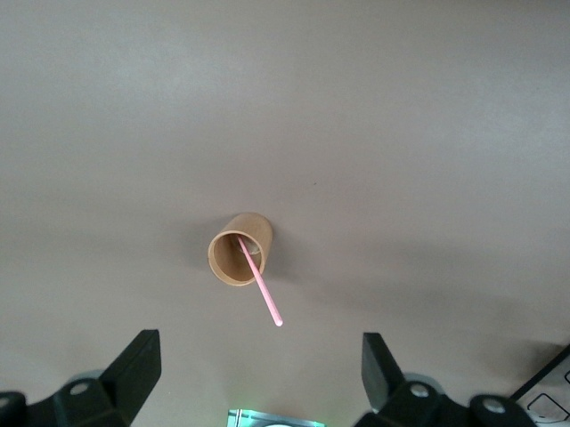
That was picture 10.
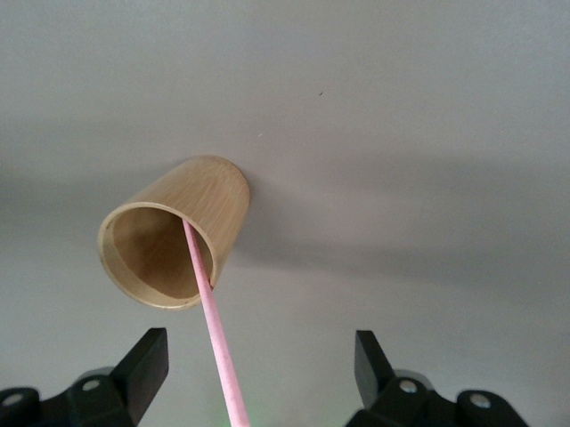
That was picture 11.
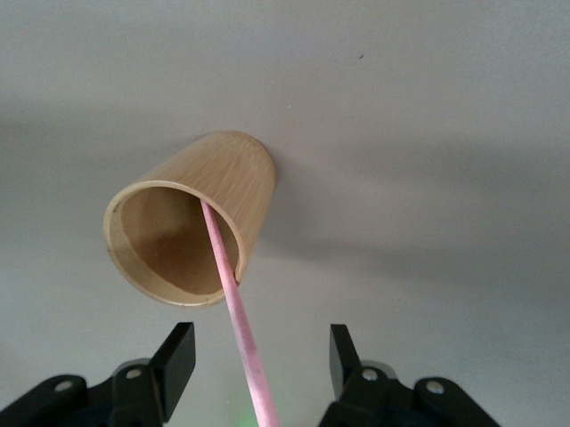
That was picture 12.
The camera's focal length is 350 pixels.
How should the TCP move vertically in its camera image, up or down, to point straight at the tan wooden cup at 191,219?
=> Up, in the camera frame.
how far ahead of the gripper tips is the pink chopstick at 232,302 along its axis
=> About 0.8 inches along the axis.
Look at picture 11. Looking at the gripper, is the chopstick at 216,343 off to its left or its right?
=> I'd say left.
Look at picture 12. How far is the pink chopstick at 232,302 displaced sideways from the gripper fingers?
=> About 0.7 inches to the left, I think.
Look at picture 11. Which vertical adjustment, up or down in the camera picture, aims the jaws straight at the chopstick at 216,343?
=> The answer is down.
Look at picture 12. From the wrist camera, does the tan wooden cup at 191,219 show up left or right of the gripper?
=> For the tan wooden cup at 191,219, it's left.
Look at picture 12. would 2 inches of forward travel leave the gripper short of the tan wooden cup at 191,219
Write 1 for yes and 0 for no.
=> 1
